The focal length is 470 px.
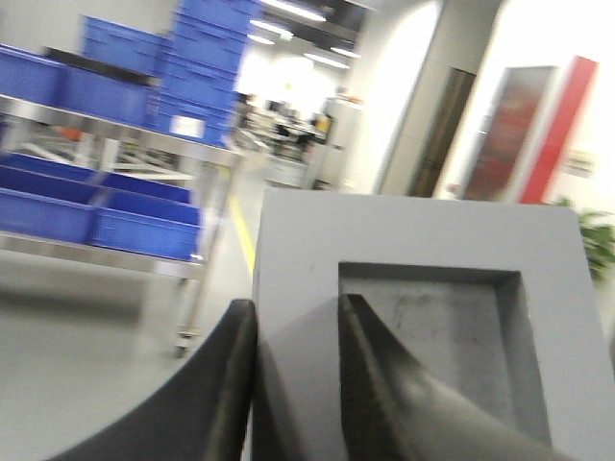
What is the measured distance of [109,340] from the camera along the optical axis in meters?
1.963

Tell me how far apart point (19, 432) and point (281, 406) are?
162.7 centimetres

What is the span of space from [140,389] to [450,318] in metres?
1.809

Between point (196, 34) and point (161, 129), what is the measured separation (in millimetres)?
405

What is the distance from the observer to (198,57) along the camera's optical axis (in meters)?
1.922

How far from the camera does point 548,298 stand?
12.9 centimetres

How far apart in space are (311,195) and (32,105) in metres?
1.807

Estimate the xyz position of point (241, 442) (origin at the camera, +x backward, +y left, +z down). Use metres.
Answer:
(-0.098, 0.011, 0.048)

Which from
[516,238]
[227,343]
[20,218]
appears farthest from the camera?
[20,218]

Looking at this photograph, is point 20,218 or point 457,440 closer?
point 457,440

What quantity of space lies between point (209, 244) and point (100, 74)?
0.777 m

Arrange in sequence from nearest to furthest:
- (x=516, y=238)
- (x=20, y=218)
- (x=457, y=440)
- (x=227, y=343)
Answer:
(x=457, y=440) < (x=227, y=343) < (x=516, y=238) < (x=20, y=218)

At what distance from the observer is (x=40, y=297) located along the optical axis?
2.142 metres

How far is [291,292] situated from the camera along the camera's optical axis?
114mm

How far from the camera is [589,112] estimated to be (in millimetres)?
2967

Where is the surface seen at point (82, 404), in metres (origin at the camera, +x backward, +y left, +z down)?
(-1.562, 0.704, 0.640)

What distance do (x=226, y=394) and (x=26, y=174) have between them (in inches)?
90.03

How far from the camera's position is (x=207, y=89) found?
1.955m

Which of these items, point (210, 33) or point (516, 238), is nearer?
point (516, 238)

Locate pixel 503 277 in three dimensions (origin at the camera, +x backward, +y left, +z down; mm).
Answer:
(-133, -58, 19)

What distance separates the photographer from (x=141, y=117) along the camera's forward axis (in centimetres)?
189.0

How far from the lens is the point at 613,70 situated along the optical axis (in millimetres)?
2868

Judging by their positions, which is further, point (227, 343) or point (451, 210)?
point (451, 210)
